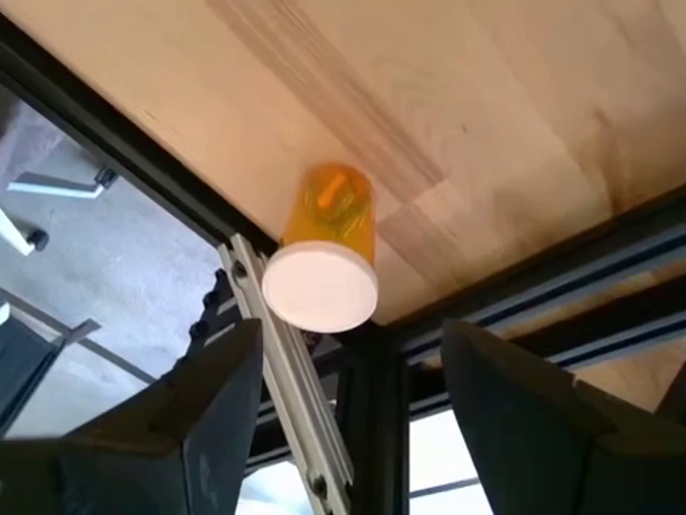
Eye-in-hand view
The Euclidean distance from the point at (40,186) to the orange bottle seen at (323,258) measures 1133 mm.
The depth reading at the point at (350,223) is 199 mm.
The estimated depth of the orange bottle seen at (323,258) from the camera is 166 mm.
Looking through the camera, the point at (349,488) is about 229 mm away.
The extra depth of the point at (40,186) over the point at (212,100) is 840 mm.
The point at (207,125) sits 207 mm from the camera.
